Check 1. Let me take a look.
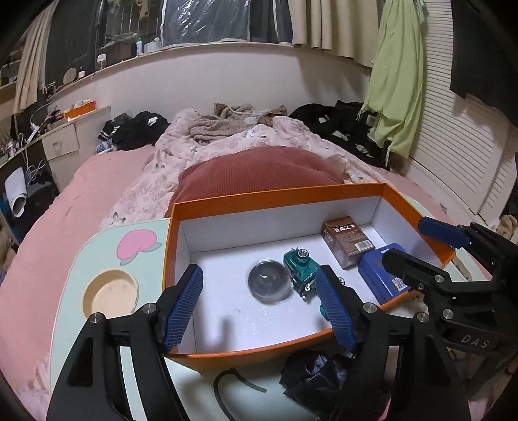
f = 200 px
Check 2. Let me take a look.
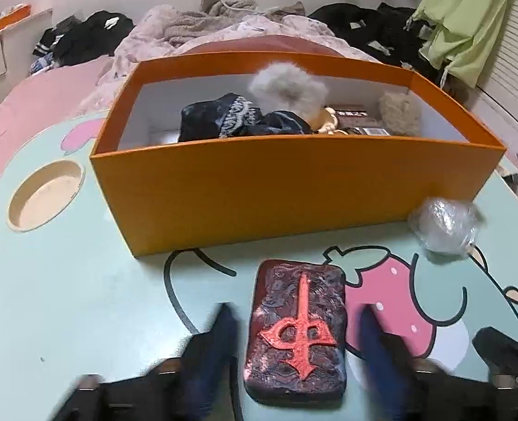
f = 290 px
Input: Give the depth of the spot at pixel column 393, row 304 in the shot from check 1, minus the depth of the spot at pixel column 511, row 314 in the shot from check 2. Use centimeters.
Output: -2.2 centimeters
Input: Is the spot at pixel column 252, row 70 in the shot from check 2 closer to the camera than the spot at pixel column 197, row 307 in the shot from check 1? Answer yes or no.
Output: no
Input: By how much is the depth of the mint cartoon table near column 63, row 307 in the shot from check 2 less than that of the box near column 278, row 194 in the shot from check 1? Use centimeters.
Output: 6.1 centimeters
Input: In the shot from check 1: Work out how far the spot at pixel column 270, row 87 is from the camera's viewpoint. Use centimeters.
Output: around 103.5 centimeters
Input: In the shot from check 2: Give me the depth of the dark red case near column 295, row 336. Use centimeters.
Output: around 9.5 centimeters
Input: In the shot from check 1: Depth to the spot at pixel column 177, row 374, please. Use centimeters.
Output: around 10.7 centimeters
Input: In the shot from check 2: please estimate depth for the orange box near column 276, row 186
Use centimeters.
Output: around 12.5 centimeters
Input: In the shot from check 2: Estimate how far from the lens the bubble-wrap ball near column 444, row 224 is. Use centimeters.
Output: around 14.0 centimeters
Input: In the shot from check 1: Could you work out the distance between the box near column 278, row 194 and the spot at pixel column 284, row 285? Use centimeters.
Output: around 8.0 centimeters
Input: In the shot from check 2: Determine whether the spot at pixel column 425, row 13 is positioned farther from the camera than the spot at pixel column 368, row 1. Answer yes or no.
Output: no
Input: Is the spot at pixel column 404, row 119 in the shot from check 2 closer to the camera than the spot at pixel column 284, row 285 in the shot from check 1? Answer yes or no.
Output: no
